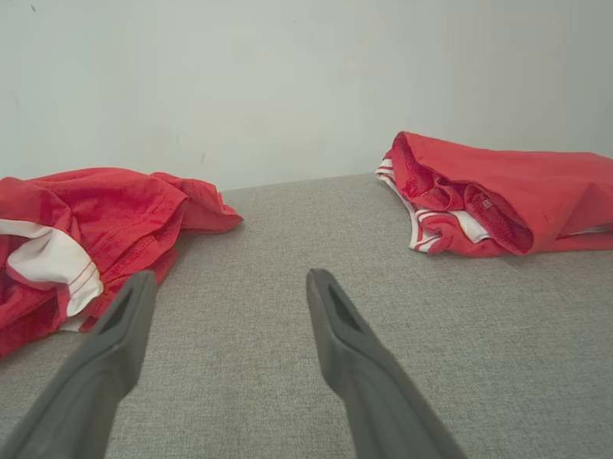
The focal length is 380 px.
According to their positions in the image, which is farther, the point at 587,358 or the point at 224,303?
the point at 224,303

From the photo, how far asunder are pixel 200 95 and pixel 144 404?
18.66 inches

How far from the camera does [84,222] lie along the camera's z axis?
24.9cm

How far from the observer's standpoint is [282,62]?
1.785ft

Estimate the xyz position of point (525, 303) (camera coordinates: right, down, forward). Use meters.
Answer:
(0.128, 0.044, 0.238)

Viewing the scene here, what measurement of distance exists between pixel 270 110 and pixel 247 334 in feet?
1.386

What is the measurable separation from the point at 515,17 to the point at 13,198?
0.612 metres

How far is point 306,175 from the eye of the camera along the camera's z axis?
0.614 metres

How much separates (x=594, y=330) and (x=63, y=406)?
0.256 m

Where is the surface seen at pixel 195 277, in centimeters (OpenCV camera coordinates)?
(-8.3, 3.6, 27.2)

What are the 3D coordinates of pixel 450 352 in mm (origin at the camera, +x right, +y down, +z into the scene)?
(77, 66, 208)

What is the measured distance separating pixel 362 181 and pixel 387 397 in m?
0.372

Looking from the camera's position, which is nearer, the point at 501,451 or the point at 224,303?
the point at 501,451

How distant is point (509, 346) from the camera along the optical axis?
21.0 centimetres

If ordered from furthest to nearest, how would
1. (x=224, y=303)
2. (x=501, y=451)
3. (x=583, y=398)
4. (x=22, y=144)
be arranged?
1. (x=22, y=144)
2. (x=224, y=303)
3. (x=583, y=398)
4. (x=501, y=451)

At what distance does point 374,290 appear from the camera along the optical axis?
0.824ft

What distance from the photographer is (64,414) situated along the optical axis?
0.184 ft

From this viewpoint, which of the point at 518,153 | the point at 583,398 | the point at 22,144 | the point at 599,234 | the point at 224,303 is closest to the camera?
the point at 583,398

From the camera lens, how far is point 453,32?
549 millimetres

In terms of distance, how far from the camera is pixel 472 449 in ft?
0.538

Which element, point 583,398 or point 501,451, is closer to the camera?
point 501,451

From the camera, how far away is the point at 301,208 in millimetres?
373

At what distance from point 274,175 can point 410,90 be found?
0.224 metres
